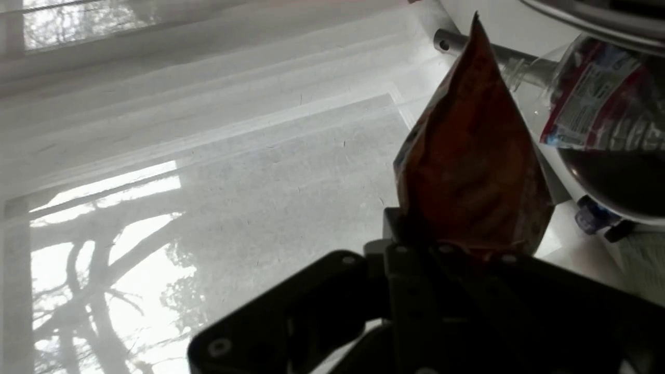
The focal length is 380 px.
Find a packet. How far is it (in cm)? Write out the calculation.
Position in the image: (478, 171)
Opposite edges: (397, 188), (525, 123)
Apparent size = √((525 − 397)² + (188 − 123)²) = 144 px
Actual size ≈ 5.9 cm
Depth = focal length × actual size ÷ apparent size = 380 × 5.9 ÷ 144 = 15.6 cm
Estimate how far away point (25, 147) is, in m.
0.48
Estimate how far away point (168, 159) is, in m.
0.48
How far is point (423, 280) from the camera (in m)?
0.10
